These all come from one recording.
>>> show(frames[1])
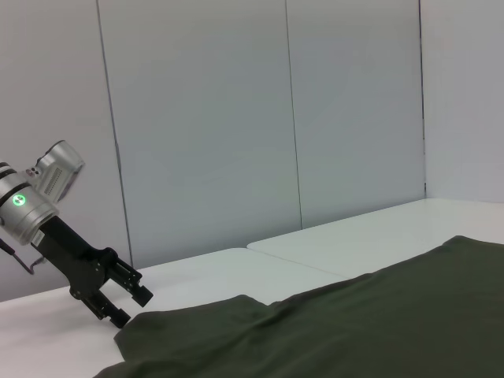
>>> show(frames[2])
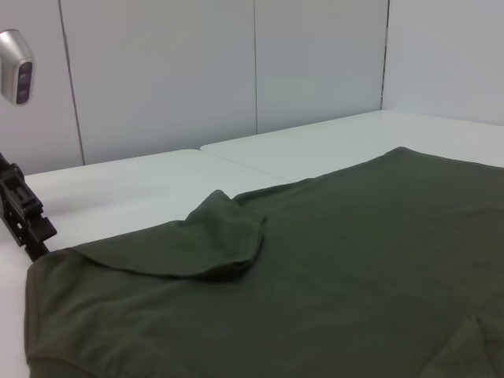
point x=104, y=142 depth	91.6cm
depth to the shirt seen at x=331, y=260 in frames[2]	48.1cm
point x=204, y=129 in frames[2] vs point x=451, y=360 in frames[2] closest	point x=451, y=360 in frames[2]
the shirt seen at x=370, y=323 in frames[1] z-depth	53.4cm
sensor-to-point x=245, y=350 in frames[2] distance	34.9cm
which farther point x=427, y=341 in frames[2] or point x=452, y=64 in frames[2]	point x=452, y=64 in frames[2]
